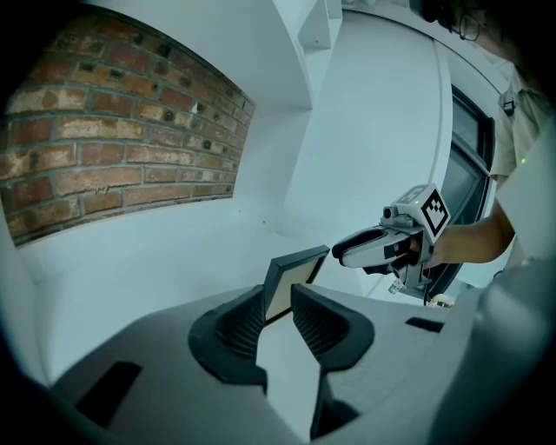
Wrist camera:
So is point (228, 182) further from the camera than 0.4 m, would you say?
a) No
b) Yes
b
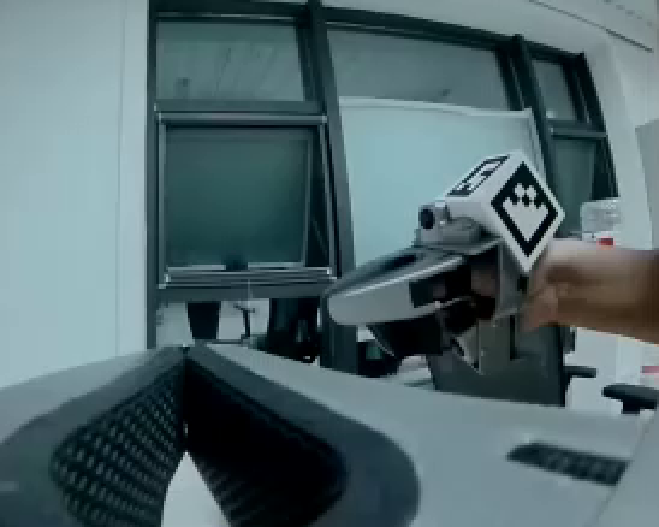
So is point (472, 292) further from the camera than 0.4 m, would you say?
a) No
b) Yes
a
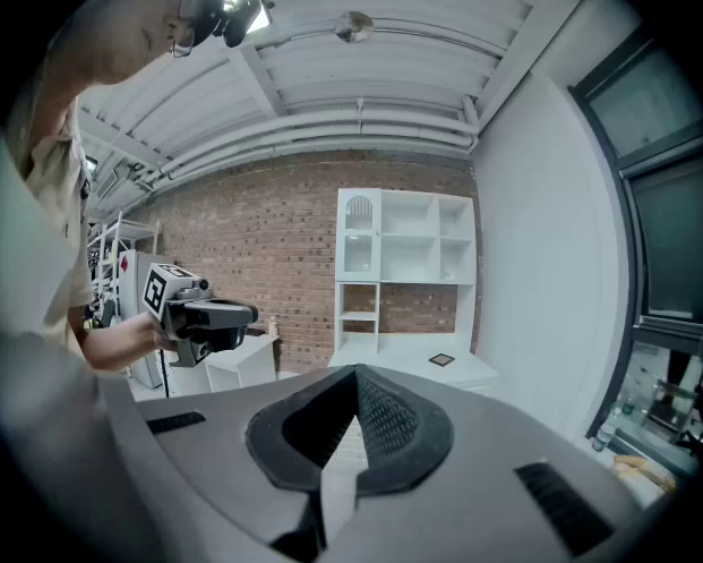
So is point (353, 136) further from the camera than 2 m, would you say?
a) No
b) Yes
a
